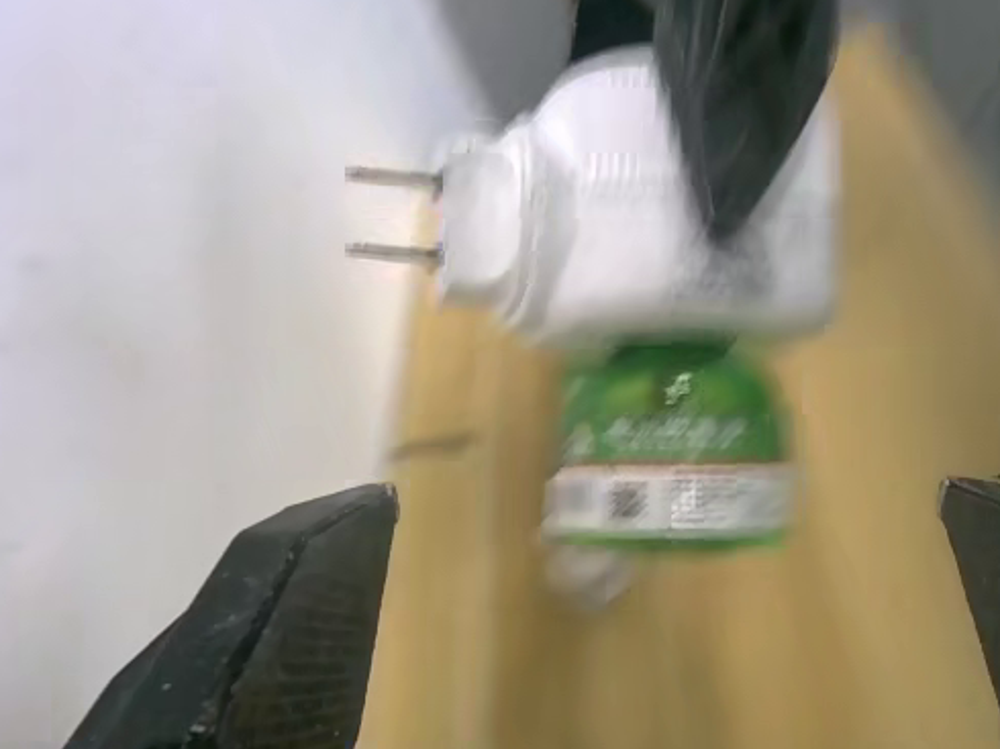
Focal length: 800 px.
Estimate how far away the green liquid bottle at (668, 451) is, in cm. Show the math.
True size ≈ 3.5 cm
Opposite edges: (668, 343), (668, 550)
Size in the image = 550 − 343 = 207 px
Distance = focal length × true size ÷ size in the image = 800 × 3.5 ÷ 207 = 13.5 cm
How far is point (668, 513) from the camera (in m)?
0.123
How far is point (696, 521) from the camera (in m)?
0.122
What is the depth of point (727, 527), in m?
0.122
